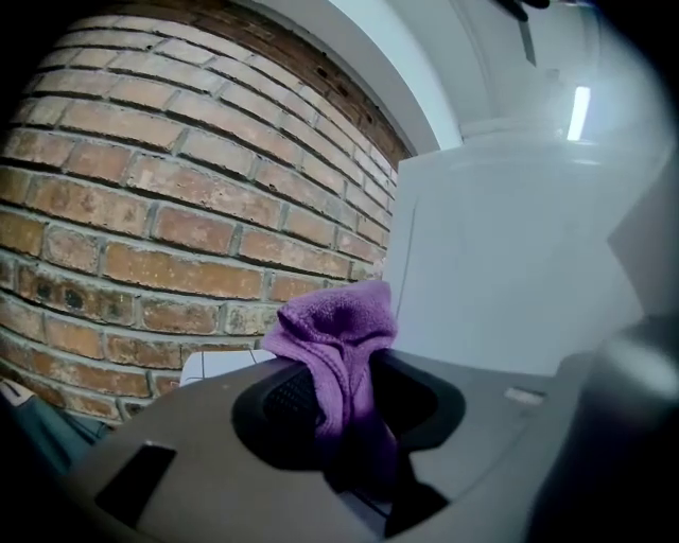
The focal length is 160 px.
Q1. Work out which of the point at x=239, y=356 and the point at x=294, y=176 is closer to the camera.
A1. The point at x=239, y=356.

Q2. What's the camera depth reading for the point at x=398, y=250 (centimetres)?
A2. 12.5 centimetres.

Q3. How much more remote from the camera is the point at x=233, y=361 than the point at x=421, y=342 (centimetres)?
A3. 7.5 centimetres.

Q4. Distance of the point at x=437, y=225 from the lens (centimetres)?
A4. 10.5 centimetres.

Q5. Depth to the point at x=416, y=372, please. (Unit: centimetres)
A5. 6.2 centimetres.

